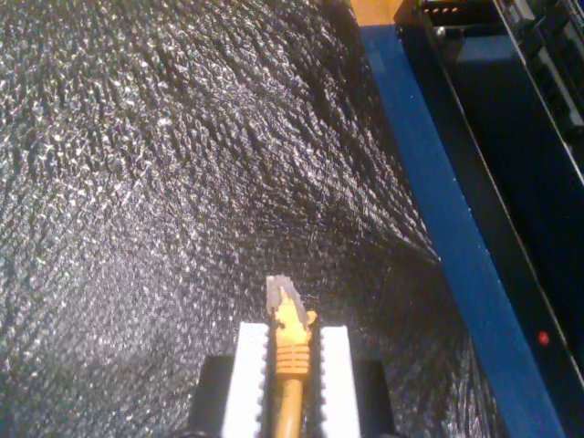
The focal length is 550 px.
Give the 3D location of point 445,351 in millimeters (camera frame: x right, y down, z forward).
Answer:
(116, 106, 440)

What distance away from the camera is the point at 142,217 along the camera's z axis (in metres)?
0.404

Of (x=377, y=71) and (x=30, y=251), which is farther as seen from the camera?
(x=377, y=71)

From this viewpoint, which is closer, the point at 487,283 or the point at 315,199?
the point at 315,199

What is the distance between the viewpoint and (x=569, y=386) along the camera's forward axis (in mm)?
480

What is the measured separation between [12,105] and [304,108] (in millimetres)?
224

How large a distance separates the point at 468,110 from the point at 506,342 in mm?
222

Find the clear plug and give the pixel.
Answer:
(280, 295)

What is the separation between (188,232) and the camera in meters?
0.411

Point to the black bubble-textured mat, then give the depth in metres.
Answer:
(138, 183), 0.411 metres

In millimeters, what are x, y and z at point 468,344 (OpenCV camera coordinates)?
(136, 102, 449)

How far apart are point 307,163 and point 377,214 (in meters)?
0.073

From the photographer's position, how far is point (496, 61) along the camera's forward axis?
57.7 cm

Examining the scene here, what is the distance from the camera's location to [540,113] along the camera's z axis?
461 mm

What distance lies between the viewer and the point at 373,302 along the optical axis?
1.436ft

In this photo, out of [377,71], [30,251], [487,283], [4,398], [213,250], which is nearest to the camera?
[4,398]

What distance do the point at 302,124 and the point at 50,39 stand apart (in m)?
0.205

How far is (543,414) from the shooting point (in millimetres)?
489

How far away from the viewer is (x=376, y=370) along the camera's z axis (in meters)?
0.216

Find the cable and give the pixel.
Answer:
[289,352]
